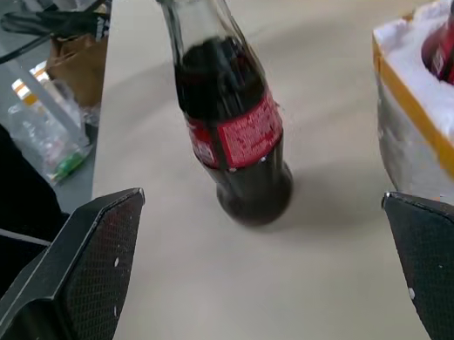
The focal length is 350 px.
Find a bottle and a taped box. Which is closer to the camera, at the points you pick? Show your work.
Bottle: pixel (227, 104), depth: about 17.0 cm
Taped box: pixel (437, 125), depth: about 14.6 cm
Depths: 14.6 < 17.0
Answer: taped box
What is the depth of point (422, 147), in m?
0.165
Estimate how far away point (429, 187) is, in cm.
17.4
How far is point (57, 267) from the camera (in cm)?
6.1
